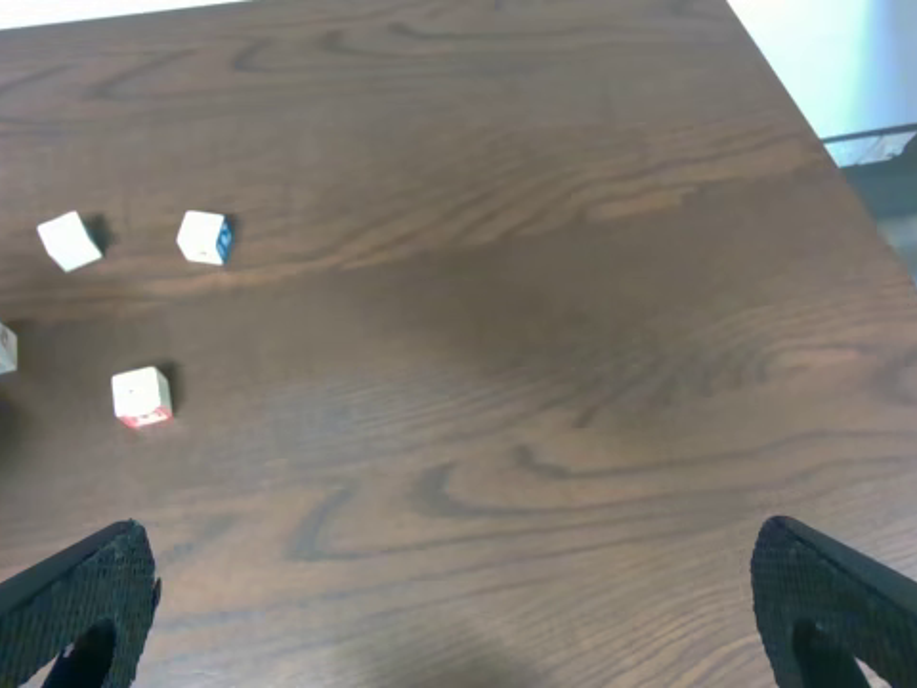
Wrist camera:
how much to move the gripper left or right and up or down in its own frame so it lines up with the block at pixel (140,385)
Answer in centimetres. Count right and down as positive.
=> (-21.6, 13.9)
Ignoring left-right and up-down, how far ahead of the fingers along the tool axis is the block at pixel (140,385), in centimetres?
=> 31.1
